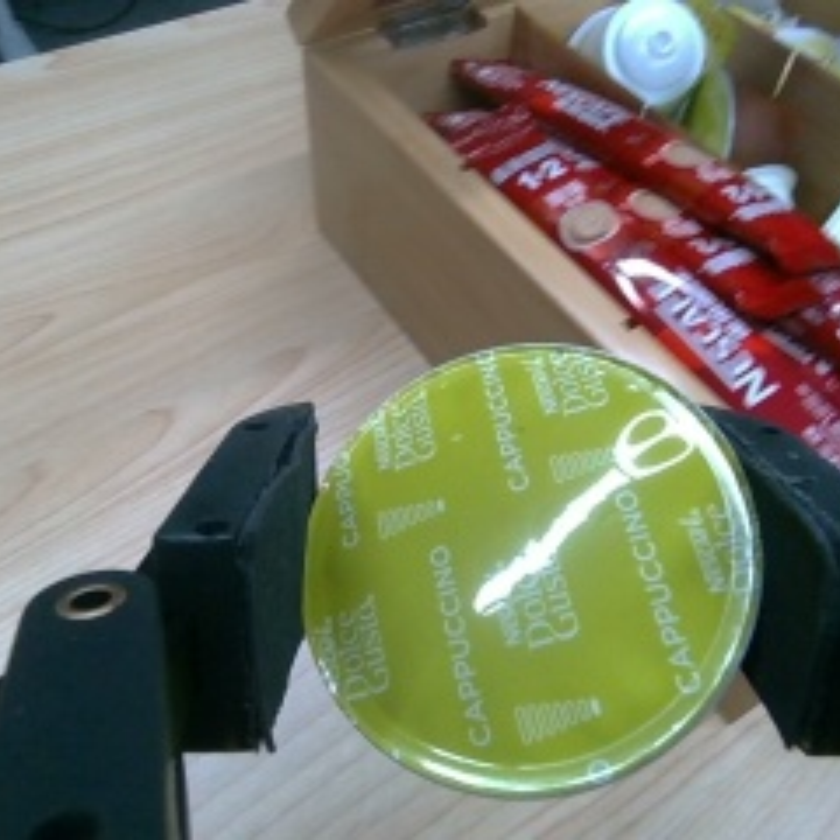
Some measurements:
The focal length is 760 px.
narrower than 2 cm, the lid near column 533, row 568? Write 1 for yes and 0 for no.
0

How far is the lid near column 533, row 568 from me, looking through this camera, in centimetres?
7.3 cm

